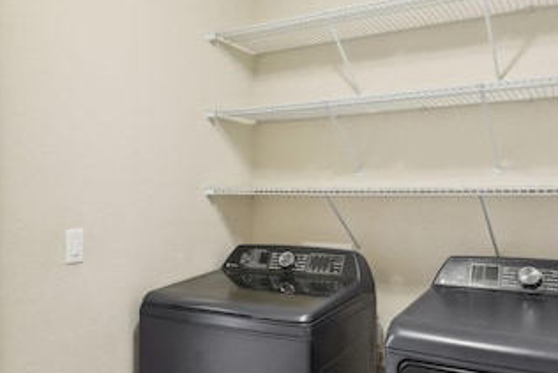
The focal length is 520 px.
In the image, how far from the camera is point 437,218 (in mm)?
2218

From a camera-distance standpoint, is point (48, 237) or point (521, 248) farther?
point (521, 248)

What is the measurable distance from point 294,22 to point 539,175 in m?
1.14

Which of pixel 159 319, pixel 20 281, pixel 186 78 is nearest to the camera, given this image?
pixel 20 281

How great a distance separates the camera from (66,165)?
1.69 m

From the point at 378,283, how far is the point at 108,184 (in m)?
1.25

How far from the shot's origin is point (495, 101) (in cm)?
208

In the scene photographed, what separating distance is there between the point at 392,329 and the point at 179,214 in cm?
108

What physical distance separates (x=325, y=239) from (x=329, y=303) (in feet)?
2.49

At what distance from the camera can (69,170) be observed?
5.60ft

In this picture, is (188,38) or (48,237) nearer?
(48,237)

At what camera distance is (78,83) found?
1.74 metres

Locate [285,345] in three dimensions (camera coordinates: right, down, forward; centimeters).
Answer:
(2, 50, 162)

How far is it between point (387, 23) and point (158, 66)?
3.22 ft

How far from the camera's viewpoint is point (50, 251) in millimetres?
1635

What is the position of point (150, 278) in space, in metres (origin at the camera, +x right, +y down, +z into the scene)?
(-0.51, 0.36, 2.02)

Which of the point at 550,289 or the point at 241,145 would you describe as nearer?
the point at 550,289

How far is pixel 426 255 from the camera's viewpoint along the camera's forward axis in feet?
7.33

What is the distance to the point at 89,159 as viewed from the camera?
1.77 metres

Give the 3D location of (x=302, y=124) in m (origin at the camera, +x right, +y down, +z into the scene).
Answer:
(0.11, -0.30, 2.57)

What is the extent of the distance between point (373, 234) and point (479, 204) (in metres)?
0.46

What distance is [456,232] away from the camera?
2.18 m

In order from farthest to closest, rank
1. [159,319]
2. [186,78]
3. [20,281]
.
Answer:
[186,78]
[159,319]
[20,281]
